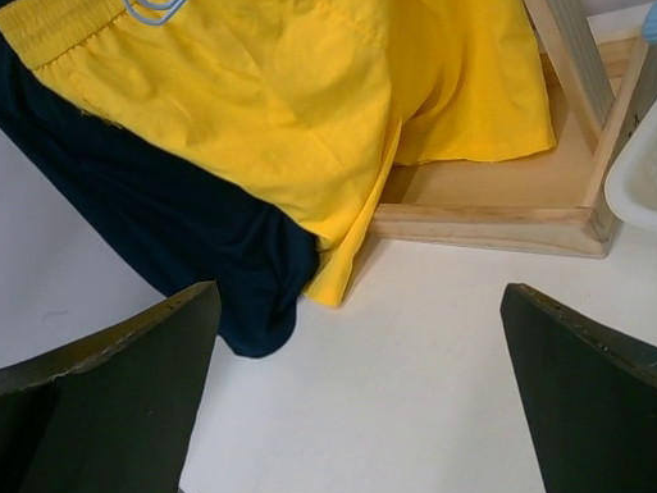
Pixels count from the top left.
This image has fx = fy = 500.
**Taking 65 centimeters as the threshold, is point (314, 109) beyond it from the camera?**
nope

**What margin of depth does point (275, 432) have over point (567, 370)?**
about 44.1 centimeters

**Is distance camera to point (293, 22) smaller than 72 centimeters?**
yep

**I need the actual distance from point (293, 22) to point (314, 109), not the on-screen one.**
about 7.7 centimeters

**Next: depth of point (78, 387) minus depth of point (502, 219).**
about -35.6 centimeters

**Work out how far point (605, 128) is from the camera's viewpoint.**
about 40.7 centimeters

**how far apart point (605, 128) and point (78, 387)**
about 44.2 centimeters

